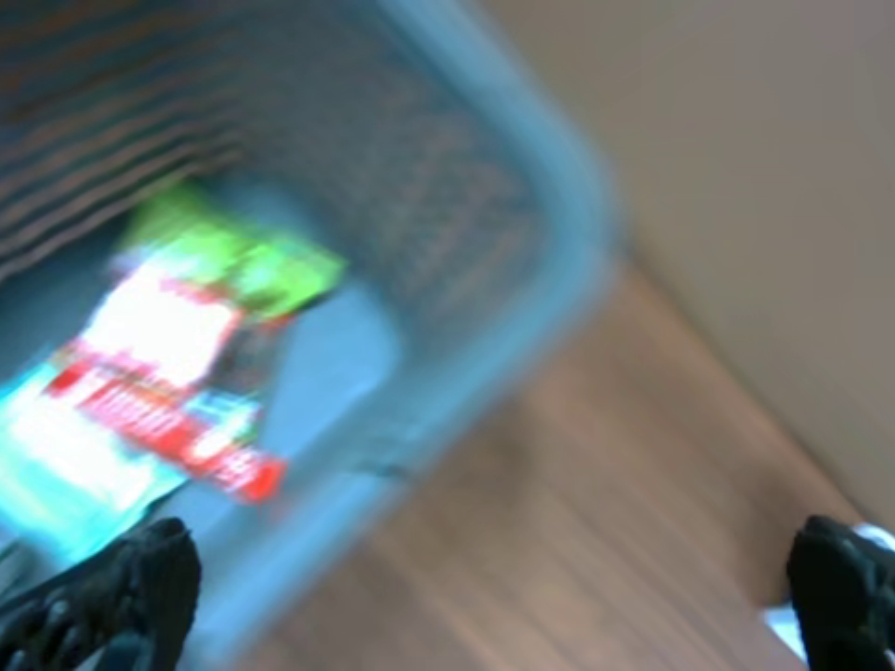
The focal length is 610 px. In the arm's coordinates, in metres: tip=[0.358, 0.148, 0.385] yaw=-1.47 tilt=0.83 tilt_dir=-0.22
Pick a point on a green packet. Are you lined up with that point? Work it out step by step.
Green packet: at (275, 271)
Going straight down, the gripper lands at: (319, 536)
Error right in the picture ≈ -0.054 m
Error up in the picture ≈ 0.188 m
Picture right, in the arm's axes = (cos(yaw), sin(yaw)) = (cos(-1.47), sin(-1.47)) = (0.101, -0.995)
Picture up, in the arm's axes = (-sin(yaw), cos(yaw)) = (0.995, 0.101)
Move = error right × picture right + error up × picture up = -0.054 × (0.101, -0.995) + 0.188 × (0.995, 0.101) = (0.182, 0.073) m
Goal = tip + move = (0.358, 0.148) + (0.182, 0.073) = (0.540, 0.221) m
Distance to move = √(0.182² + 0.073²) = 0.196 m
Lined up (within 0.02 m)? 0.196 ≥ 0.02, so no
